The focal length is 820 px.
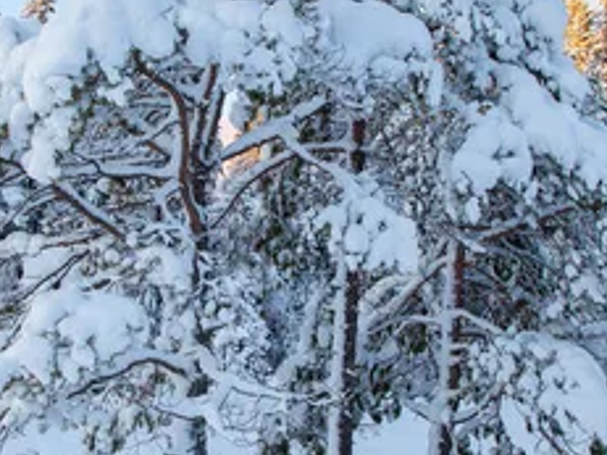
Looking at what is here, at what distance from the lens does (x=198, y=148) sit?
8.51m

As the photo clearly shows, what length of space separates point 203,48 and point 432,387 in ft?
22.5

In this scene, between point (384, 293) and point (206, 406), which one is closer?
point (206, 406)

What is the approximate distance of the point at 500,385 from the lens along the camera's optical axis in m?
9.48

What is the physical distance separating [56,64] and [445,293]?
641 centimetres

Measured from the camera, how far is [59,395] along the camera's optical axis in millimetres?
7451

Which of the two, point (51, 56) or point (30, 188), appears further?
point (30, 188)

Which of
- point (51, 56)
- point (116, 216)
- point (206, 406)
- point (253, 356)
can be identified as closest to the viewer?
point (51, 56)

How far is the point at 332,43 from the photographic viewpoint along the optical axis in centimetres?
778

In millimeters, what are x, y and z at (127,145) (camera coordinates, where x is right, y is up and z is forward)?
(-1971, 907, 8949)

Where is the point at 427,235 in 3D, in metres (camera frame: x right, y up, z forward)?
(1.56, -0.10, 10.70)

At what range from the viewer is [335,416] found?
33.0 ft

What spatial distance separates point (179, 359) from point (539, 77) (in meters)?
5.66

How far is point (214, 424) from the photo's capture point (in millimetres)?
7298

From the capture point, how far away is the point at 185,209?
828cm

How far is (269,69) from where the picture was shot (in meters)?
6.64

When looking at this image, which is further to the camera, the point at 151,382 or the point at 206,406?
the point at 151,382

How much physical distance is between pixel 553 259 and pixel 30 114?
6.57 metres

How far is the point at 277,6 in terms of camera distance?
6.97 meters

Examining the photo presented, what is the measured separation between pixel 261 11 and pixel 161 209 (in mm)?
2503

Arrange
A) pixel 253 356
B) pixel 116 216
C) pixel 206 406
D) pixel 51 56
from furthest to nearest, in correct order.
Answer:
pixel 253 356
pixel 116 216
pixel 206 406
pixel 51 56

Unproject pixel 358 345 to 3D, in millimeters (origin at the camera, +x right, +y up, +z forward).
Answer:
(679, -1502, 10576)

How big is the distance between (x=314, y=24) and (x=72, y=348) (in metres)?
3.65
